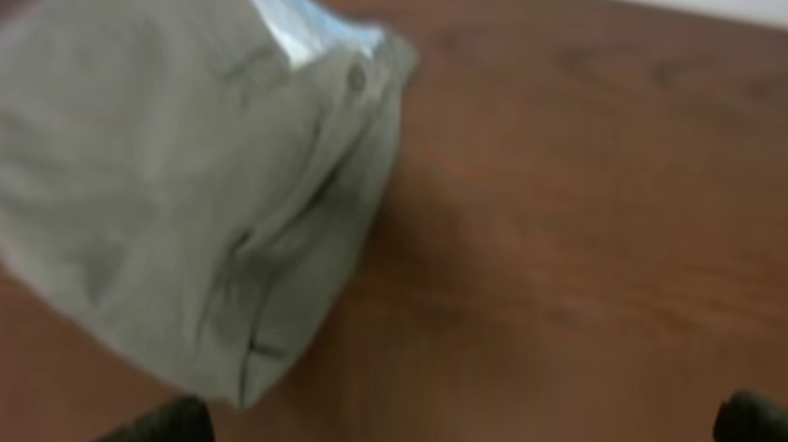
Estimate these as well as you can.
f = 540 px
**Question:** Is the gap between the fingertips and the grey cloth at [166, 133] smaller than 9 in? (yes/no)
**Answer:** no

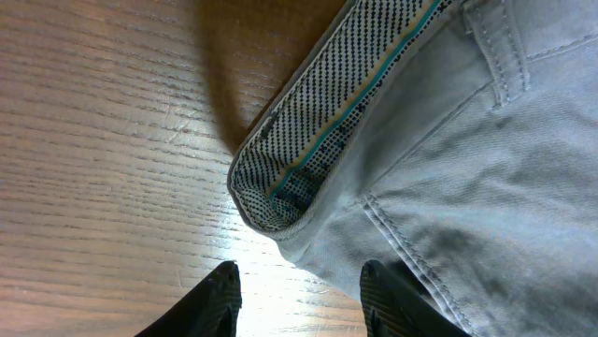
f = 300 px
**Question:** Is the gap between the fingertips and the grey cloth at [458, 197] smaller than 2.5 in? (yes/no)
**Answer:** no

